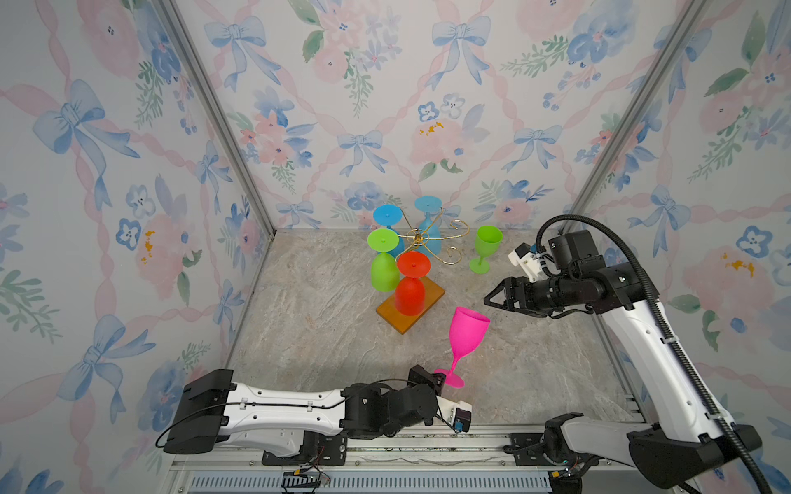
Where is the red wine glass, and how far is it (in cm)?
(411, 266), 69.3 cm
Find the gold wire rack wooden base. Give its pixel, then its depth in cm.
(422, 235), 78.3 cm
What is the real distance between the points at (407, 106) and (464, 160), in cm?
26.2
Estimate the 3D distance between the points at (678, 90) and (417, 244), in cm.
75.9
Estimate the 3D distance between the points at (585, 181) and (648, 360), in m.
0.850
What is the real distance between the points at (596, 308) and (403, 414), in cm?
35.4
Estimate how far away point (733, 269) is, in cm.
63.0
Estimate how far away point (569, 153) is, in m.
1.011
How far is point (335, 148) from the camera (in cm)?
99.9
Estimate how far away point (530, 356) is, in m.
0.911
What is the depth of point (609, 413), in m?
0.814
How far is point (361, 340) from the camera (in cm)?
94.4
